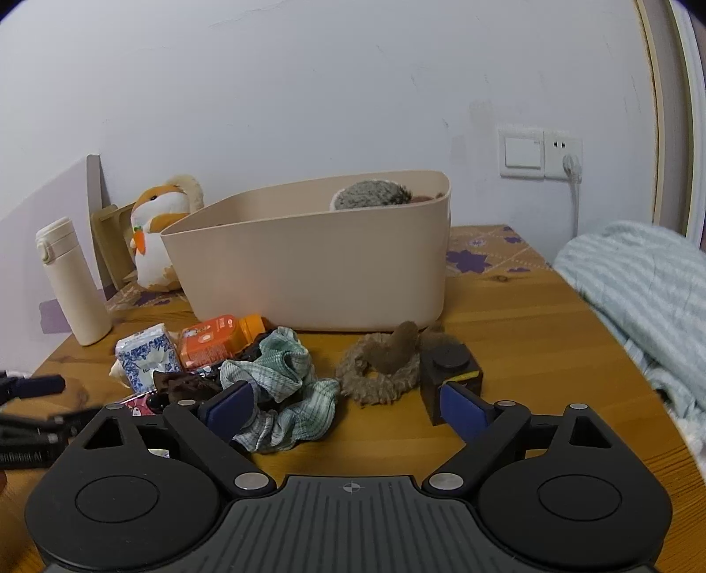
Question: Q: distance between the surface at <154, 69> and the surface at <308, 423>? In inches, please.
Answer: The distance is about 26.9 inches.

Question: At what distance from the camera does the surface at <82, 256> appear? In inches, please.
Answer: Close to 13.5 inches.

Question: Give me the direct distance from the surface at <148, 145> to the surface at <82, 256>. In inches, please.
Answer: Around 12.0 inches.

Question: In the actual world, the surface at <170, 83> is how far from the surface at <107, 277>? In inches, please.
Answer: Somewhere around 16.5 inches.

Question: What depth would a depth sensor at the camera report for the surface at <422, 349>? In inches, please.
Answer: 8.3 inches or so.

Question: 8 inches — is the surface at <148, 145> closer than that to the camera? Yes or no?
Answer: No

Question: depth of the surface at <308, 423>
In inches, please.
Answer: Maybe 7.9 inches.

